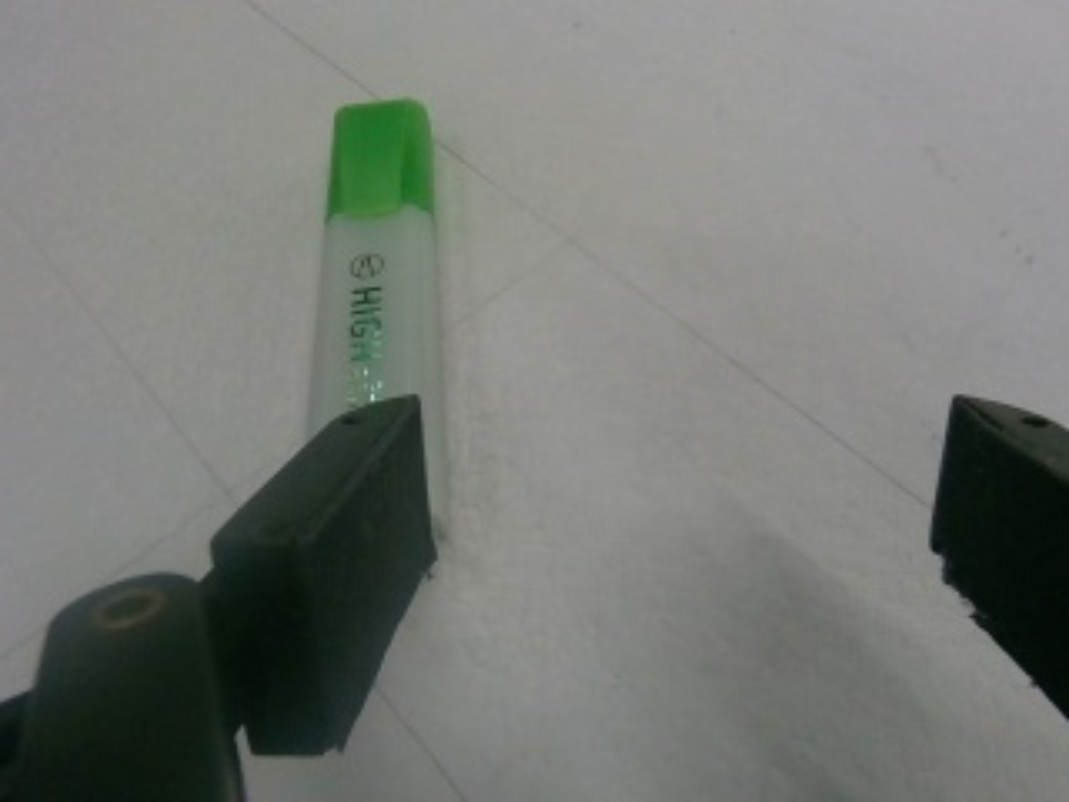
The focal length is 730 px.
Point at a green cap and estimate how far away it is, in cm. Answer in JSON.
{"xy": [379, 178], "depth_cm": 16.8}
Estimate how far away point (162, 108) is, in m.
0.20
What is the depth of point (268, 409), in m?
0.15
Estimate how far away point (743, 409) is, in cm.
15.3
